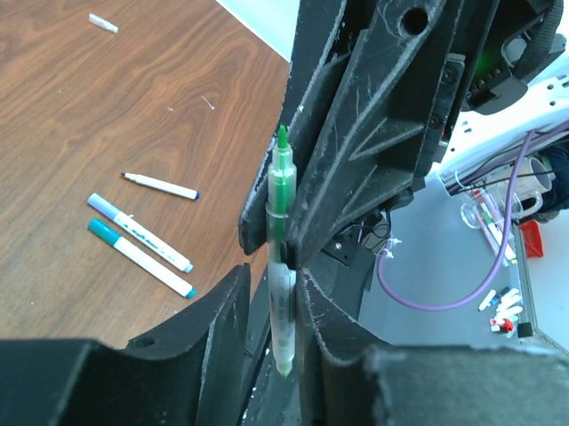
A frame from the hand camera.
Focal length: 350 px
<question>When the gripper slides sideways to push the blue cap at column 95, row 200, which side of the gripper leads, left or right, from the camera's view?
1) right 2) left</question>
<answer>2) left</answer>
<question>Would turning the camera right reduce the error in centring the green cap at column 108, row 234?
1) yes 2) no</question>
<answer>2) no</answer>
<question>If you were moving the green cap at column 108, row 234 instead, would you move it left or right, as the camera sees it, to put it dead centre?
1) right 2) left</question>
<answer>1) right</answer>
